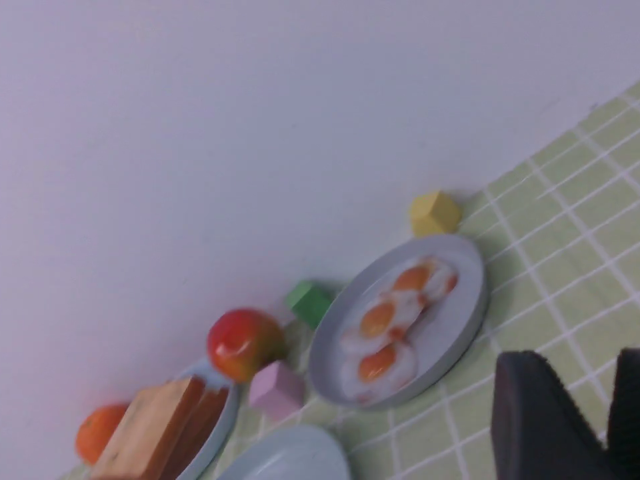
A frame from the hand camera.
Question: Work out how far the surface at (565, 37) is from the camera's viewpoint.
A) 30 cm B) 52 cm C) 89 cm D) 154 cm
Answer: B)

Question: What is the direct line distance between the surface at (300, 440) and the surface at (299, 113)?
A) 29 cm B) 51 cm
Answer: A)

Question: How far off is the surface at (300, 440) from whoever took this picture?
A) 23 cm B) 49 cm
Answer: B)

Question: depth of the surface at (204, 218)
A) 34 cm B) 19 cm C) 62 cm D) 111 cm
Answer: C)

